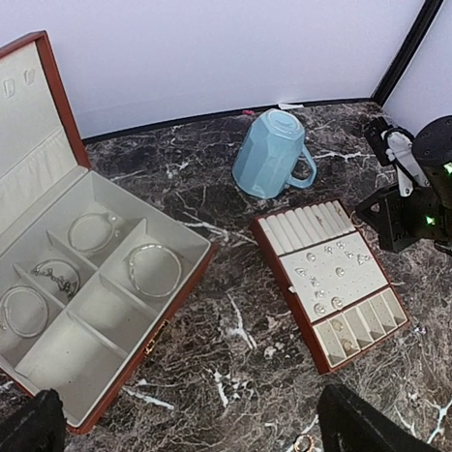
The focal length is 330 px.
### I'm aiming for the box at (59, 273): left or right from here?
left

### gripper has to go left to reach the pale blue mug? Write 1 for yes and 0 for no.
0

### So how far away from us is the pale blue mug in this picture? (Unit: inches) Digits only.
16

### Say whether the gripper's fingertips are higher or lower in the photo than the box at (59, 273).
lower

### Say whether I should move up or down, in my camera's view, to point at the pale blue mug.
up

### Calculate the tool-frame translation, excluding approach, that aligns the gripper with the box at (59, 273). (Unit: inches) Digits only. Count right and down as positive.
(-6, 4)

